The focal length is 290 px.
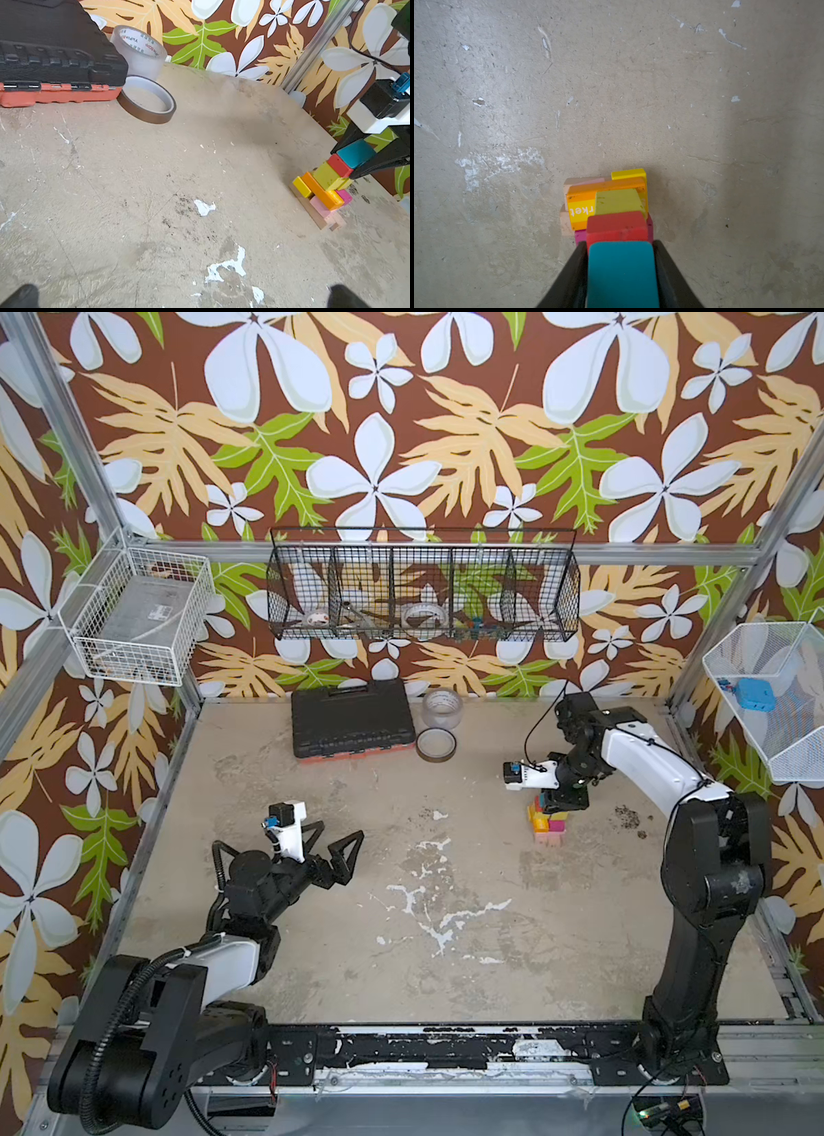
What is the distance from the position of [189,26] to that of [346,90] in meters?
0.48

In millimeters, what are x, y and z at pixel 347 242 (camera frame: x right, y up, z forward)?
(207, -120, 453)

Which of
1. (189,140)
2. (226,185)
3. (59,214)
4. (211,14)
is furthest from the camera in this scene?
(211,14)

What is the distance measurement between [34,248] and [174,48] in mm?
500

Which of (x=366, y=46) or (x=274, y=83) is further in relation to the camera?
(x=274, y=83)

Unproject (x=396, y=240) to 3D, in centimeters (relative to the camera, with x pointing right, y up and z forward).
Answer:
(33.0, -13.9, 54.4)

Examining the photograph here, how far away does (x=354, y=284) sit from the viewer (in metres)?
0.39

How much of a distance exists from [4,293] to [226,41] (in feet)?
2.08

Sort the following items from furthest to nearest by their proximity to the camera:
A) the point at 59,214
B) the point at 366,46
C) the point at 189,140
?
the point at 366,46 > the point at 189,140 > the point at 59,214

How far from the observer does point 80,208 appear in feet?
0.84

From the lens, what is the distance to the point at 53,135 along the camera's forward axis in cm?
29.4

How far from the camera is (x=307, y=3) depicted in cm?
74.6

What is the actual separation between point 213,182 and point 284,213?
0.11 meters

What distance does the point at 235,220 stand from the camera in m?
0.36

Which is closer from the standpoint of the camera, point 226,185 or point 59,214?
point 59,214

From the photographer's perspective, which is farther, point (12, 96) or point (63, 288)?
point (12, 96)

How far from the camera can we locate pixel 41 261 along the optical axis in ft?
0.69

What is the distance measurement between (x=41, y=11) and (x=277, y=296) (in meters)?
0.41

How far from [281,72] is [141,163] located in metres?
0.68

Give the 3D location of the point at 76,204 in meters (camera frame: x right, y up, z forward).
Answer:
(-0.116, -0.042, 0.256)

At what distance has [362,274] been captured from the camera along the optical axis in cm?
41.6

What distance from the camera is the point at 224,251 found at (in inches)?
12.24

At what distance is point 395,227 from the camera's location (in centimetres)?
58.5
